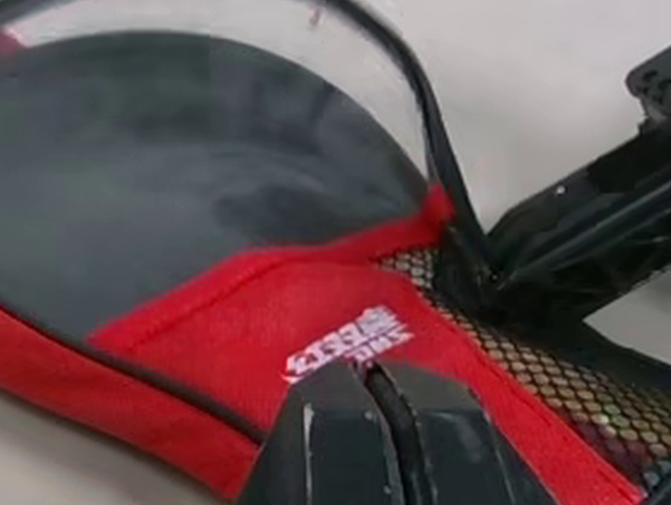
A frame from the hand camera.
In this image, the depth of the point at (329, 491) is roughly 69 millimeters.
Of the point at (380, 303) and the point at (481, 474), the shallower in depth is the point at (481, 474).
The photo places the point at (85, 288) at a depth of 244 millimeters.
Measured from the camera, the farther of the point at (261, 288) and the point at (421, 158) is the point at (421, 158).
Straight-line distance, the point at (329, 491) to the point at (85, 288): 187 millimeters.
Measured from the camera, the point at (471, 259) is 262 millimeters away.
